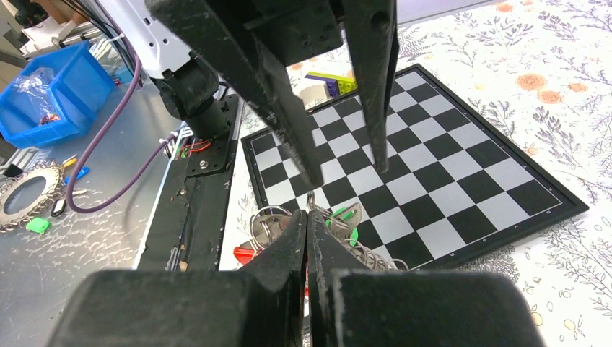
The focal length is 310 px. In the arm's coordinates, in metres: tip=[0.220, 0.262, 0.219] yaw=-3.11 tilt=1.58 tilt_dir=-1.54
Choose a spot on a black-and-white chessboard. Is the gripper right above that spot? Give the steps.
Black-and-white chessboard: at (433, 166)
Going straight down, the gripper lands at: (363, 332)
Offset right in the image ≈ 0.108 m
Offset up in the image ≈ 0.173 m
Image right, in the arm's axes = (cos(yaw), sin(yaw)) = (cos(-3.11), sin(-3.11)) = (-1.000, -0.032)
Image up, in the arm's axes = (-sin(yaw), cos(yaw)) = (0.032, -1.000)
Move = offset right × image right + offset up × image up = 0.108 × (-1.000, -0.032) + 0.173 × (0.032, -1.000) = (-0.102, -0.176) m
Target = tip + move = (0.220, 0.262) + (-0.102, -0.176) = (0.118, 0.086) m
Length of the move = √((-0.102)² + (-0.176)²) = 0.203 m
Lined up (within 0.02 m)? 0.203 ≥ 0.02, so no
